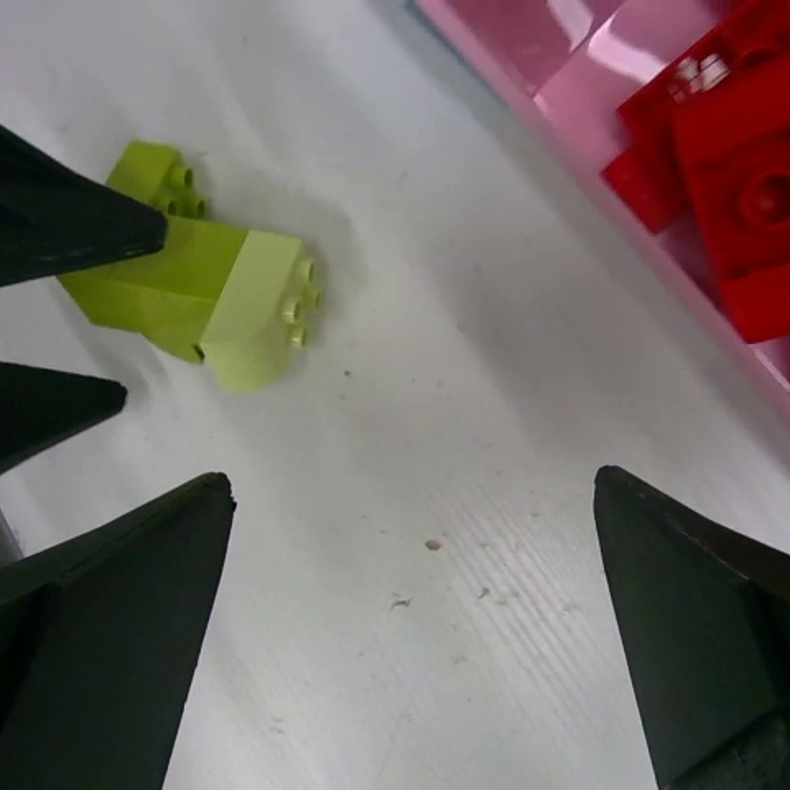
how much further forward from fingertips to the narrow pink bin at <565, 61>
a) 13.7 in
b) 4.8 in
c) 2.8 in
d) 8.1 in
b
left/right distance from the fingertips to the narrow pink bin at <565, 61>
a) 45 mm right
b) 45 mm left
a
